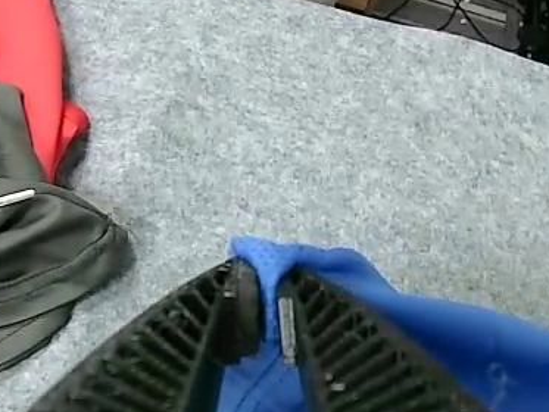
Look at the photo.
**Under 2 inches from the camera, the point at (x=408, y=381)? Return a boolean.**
False

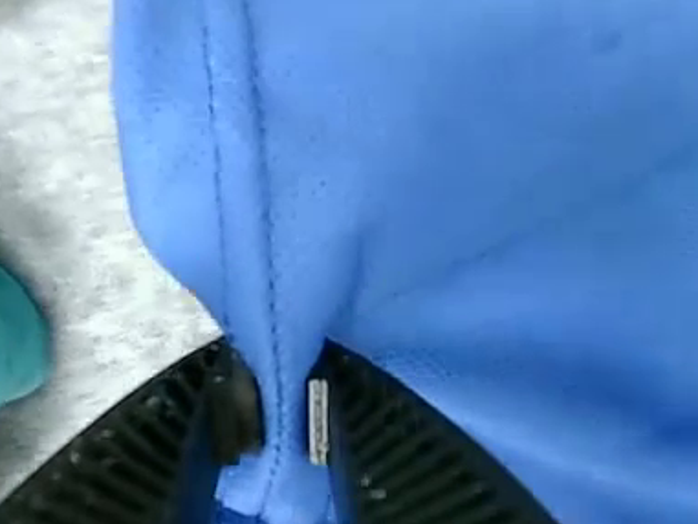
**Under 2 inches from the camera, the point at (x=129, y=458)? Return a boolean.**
False

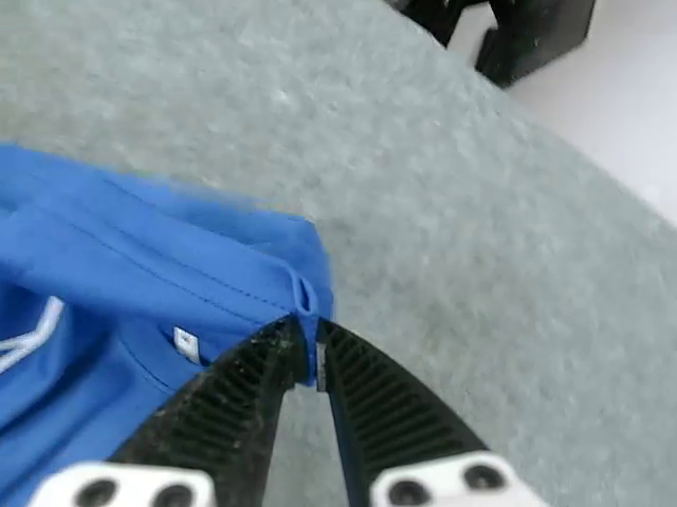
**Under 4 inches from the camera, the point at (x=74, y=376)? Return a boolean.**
False

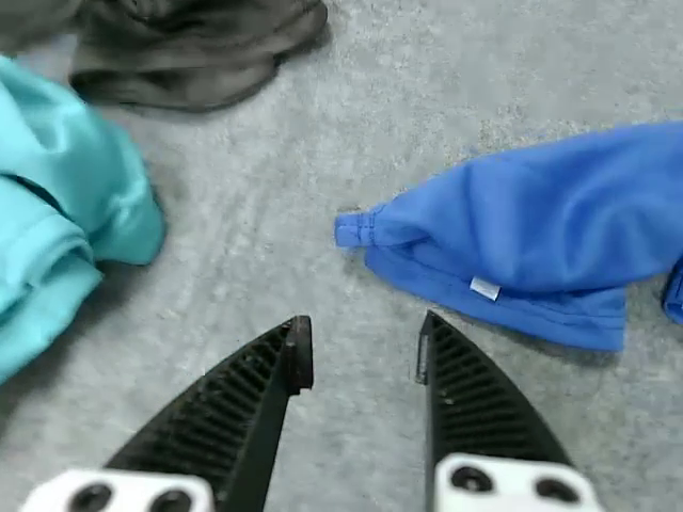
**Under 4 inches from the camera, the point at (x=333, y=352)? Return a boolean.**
False

